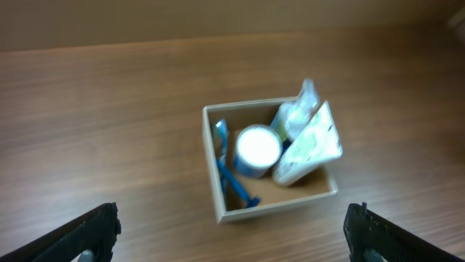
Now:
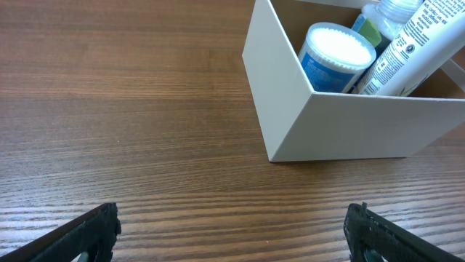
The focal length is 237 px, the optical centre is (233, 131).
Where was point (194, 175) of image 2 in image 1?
[173, 238]
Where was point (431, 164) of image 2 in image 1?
[326, 209]
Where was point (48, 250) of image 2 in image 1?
on the gripper
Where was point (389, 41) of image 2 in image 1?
[291, 140]
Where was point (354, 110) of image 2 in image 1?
[252, 212]
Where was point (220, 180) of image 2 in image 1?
[188, 240]
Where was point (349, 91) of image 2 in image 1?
[271, 167]
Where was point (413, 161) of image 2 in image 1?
[313, 208]
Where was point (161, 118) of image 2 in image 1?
[151, 201]
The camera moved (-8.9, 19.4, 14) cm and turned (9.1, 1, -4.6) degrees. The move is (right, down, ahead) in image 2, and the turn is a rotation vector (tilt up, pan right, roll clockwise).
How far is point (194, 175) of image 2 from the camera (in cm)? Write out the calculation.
In image 1: (173, 238)
Lens distortion: small
Without the rotation = (173, 238) rotated by (-9.1, -1, 4.6) degrees = (152, 282)
Shift in y = 282 - 175 = 107 px
Pixels from centre = 282 - 131 = 151 px
Depth = (focal length * move down - pixels from centre * move ahead) / shift = (237 * 19.4 - 151 * 14) / 107 = (4597.8 - 2114) / 107 = 2483.8 / 107 = 23.2 cm
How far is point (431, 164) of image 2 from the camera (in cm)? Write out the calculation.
In image 1: (326, 209)
Lens distortion: small
Without the rotation = (326, 209) rotated by (-9.1, -1, 4.6) degrees = (319, 260)
Shift in x = 319 - 431 = -112 px
Pixels from centre = 319 - 233 = 86 px
Depth = (focal length * move right - pixels from centre * move ahead) / shift = (237 * (-8.9) - 86 * 14) / (-112) = (-2109.3 - 1204) / (-112) = -3313.3 / (-112) = 29.6 cm
